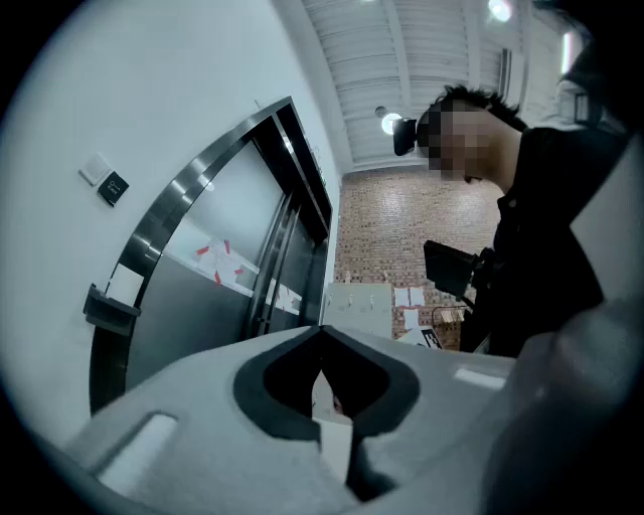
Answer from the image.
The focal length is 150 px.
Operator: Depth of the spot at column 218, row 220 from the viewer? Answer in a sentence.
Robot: The camera sees the spot at column 218, row 220 at a depth of 0.89 m.
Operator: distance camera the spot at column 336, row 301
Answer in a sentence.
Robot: The range from the camera to the spot at column 336, row 301 is 2.07 m.
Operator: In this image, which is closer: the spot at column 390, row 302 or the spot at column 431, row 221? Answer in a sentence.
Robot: Between the spot at column 390, row 302 and the spot at column 431, row 221, the one that comes first in depth is the spot at column 390, row 302.
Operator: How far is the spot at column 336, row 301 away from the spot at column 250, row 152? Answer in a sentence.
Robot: The spot at column 336, row 301 and the spot at column 250, row 152 sit about 2.02 m from each other.
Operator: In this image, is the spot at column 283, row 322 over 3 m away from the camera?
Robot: No.
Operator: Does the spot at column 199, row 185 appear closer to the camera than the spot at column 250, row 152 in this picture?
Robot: Yes.
